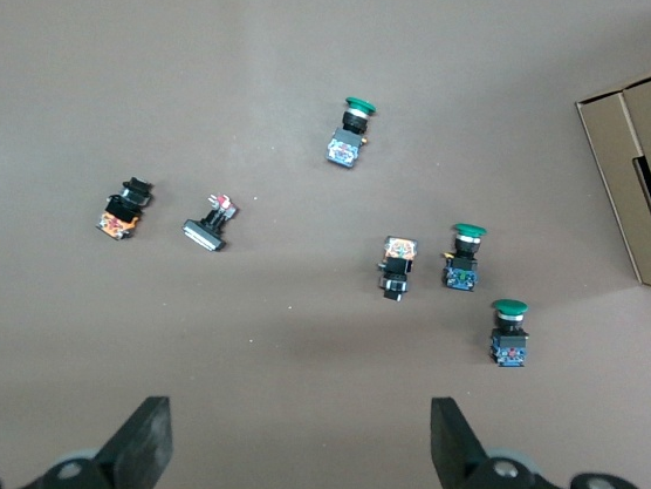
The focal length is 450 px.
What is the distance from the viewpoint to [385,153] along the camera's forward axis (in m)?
0.554

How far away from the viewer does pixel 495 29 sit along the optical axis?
1.754 ft

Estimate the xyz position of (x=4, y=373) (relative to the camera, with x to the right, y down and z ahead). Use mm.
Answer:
(-428, 172, 601)

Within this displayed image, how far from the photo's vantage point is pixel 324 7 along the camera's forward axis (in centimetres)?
53.9

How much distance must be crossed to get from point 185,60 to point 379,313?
395 mm

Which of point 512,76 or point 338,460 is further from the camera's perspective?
point 338,460

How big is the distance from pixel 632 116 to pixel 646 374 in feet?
1.087

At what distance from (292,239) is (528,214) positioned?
29.4 centimetres

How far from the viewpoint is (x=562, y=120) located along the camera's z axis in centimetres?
54.3

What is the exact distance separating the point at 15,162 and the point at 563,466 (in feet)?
2.644

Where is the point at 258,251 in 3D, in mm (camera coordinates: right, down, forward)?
(-85, 9, 572)

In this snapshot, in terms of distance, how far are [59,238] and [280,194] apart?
29.1 centimetres

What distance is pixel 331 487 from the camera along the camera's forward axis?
60.1 cm

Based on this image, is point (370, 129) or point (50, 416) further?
point (50, 416)

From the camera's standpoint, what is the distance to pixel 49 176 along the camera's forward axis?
1.872 feet

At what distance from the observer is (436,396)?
580 mm

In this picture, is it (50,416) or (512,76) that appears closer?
(512,76)

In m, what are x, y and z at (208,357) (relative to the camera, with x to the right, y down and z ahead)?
(-0.151, 0.146, 0.588)

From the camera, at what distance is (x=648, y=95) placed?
1.401ft

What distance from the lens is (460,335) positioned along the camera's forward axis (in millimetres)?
574

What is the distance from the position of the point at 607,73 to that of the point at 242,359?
1.872ft
